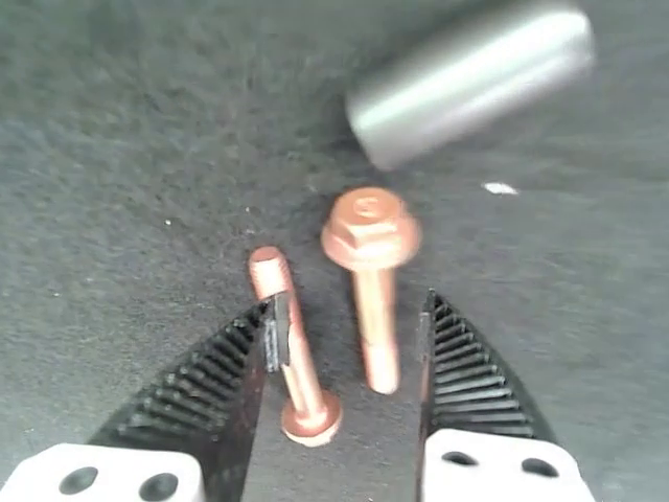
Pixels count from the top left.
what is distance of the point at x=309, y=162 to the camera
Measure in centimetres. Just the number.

10.1

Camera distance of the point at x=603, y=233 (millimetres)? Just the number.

102

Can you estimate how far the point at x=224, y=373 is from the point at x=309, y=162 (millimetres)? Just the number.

49

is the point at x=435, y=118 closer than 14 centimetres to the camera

yes

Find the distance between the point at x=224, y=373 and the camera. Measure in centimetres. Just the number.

10.1

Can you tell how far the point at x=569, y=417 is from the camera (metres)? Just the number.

0.142

